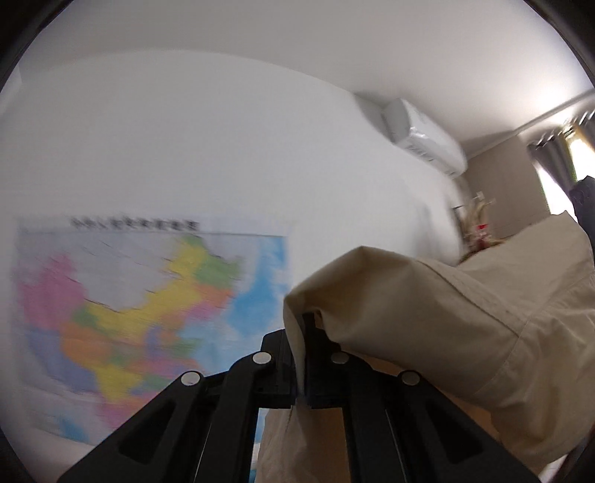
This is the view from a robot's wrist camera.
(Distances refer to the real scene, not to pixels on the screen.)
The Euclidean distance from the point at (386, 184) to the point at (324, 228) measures 50.2 cm.
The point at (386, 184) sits 103.1 cm from the camera.
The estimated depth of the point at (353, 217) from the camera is 85.7 cm.
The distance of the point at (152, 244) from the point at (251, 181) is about 36.1 cm.
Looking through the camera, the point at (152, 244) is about 51.5 cm away.
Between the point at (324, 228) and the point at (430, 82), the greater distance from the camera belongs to the point at (430, 82).
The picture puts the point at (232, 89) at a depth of 76.2 cm.
